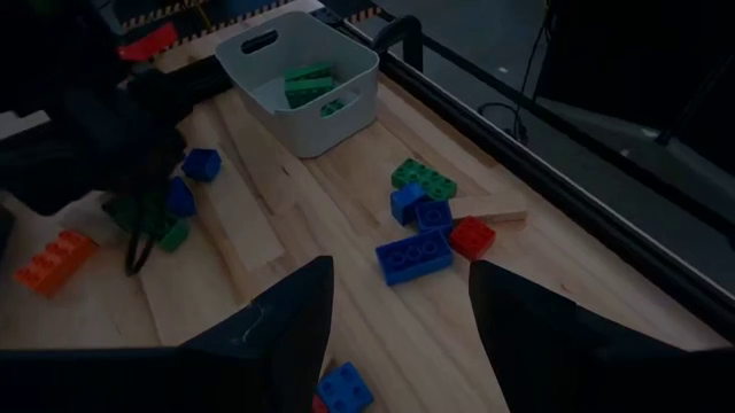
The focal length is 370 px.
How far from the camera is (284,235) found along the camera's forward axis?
391 millimetres

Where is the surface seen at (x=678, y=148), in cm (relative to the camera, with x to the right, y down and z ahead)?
(123.8, -24.0, 148.2)

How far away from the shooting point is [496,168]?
1.378 ft

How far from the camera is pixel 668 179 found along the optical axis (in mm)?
1411

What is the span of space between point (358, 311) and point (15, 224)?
424 millimetres

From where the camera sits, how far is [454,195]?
0.391 meters

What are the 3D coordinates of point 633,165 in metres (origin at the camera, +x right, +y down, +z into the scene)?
(1.044, -0.168, 1.465)

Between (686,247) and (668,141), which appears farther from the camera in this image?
(668,141)

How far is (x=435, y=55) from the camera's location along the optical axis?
2.068 meters

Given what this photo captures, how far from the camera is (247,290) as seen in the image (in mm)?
356

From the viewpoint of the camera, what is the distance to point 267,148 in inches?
18.57

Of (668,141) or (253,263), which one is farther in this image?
(668,141)

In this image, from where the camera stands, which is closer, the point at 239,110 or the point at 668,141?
the point at 239,110

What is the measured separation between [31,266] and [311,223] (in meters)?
0.281

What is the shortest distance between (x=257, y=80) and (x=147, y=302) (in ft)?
1.098

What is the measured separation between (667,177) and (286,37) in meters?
1.552

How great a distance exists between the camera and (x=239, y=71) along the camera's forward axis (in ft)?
1.682
